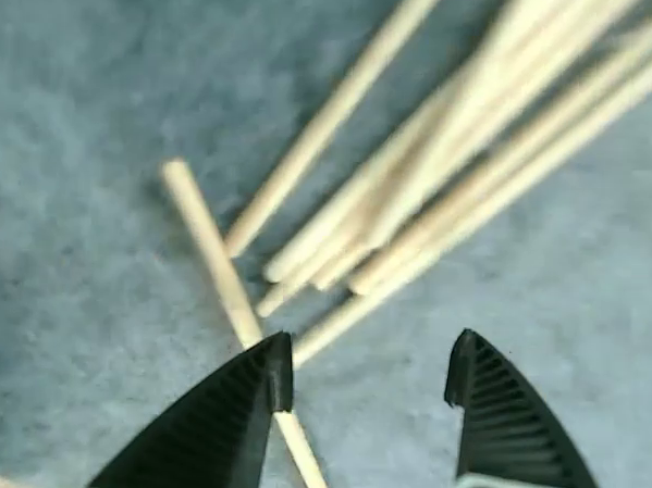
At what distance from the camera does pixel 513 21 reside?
0.369ft

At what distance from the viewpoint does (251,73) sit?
110 millimetres

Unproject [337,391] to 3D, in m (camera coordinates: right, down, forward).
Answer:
(0.004, 0.046, 0.151)

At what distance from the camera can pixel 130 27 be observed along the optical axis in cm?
10.4

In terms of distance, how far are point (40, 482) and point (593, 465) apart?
0.19 metres

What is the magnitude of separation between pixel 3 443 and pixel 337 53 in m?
0.14

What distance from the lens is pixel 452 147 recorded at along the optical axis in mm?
122

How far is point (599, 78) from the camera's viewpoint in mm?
122

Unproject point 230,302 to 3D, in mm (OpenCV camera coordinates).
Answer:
(-25, 16, 130)

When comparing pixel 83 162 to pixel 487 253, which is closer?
pixel 83 162

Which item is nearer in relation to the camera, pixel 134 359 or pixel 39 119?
pixel 39 119

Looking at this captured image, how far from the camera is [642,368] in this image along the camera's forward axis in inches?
6.56

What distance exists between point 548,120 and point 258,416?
0.10 metres

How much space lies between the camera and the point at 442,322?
14.6 centimetres

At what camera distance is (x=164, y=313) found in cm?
13.0

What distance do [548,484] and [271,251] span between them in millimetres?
80

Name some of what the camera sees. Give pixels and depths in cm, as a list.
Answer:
- crosswise stick (214, 261): 12.4 cm
